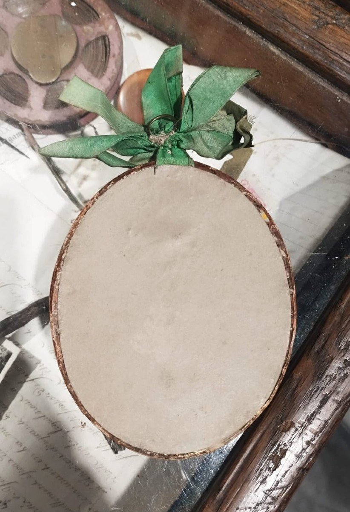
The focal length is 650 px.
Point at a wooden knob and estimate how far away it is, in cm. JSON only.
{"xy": [133, 95], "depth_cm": 30.2}
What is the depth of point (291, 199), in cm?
31.9
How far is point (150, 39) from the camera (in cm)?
31.3
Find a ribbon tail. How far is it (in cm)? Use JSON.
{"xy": [98, 106], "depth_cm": 25.4}
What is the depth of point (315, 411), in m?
0.285
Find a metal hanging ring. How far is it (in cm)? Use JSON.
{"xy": [159, 117], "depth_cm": 25.6}
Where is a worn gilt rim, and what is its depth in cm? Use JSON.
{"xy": [55, 315], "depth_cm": 25.6}
